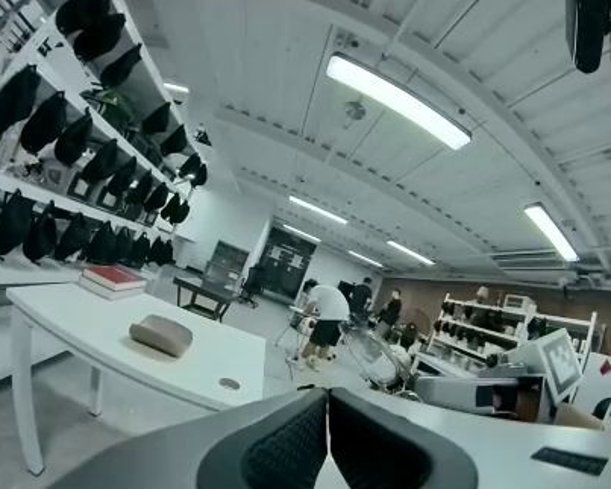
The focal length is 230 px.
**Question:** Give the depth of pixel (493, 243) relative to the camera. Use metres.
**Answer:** 3.23

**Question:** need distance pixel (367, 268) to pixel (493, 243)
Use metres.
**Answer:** 2.60

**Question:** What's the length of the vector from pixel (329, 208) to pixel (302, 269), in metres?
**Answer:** 1.39

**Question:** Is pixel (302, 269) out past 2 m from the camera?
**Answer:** Yes

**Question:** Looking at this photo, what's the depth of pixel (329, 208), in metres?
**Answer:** 4.71

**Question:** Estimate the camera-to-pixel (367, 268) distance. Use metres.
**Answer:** 5.00

